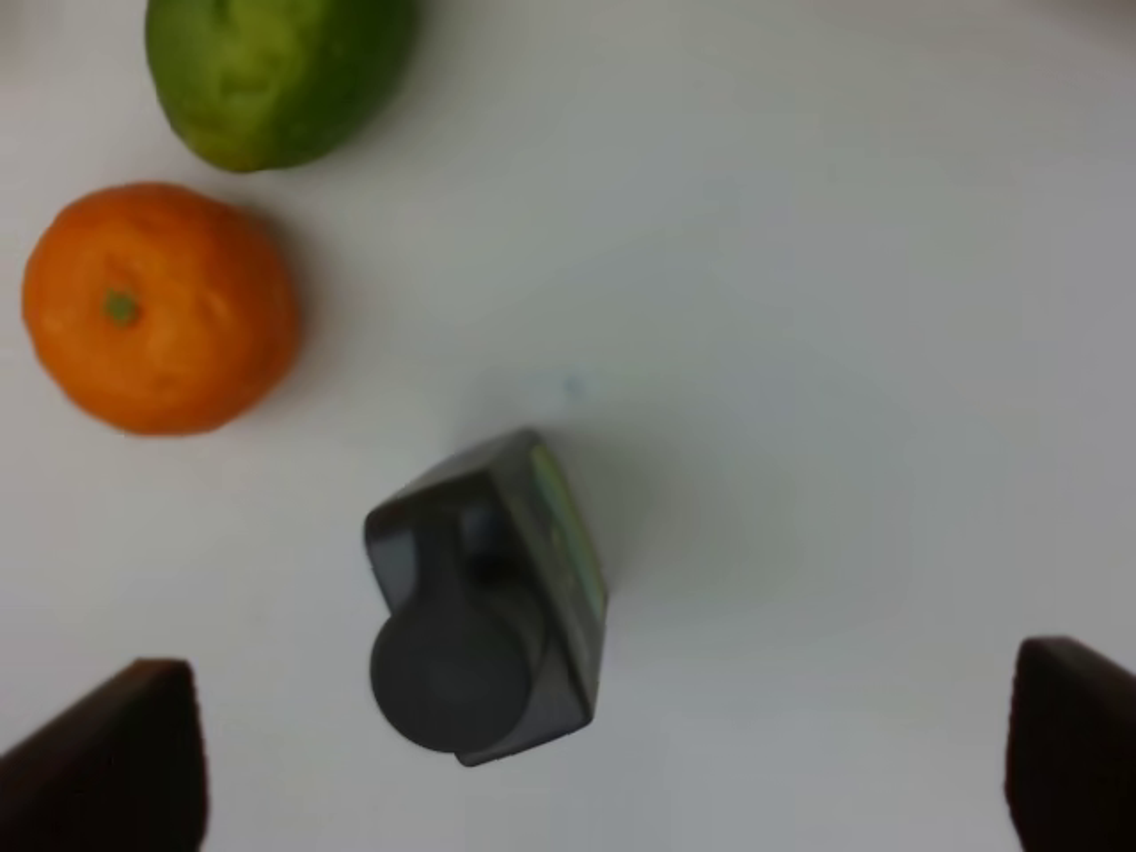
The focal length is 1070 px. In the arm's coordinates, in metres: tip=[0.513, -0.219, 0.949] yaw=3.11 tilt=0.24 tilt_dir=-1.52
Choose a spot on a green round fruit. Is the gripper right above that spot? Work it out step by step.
Green round fruit: pixel (276, 73)
Going straight down, the gripper lands at: (592, 429)
Gap right in the image ≈ -0.079 m
Gap up in the image ≈ 0.096 m
Image right, in the arm's axes = (cos(yaw), sin(yaw)) = (cos(3.11), sin(3.11)) = (-1.000, 0.032)
Image up, in the arm's axes = (-sin(yaw), cos(yaw)) = (-0.032, -1.000)
Move = gap right · image right + gap up · image up = -0.079 · (-1.000, 0.032) + 0.096 · (-0.032, -1.000) = (0.076, -0.099) m
Target = tip + move = (0.513, -0.219) + (0.076, -0.099) = (0.589, -0.318) m
Length of the move = √(0.076² + (-0.099)²) = 0.125 m
Lined up (within 0.02 m)? 0.125 ≥ 0.02, so no
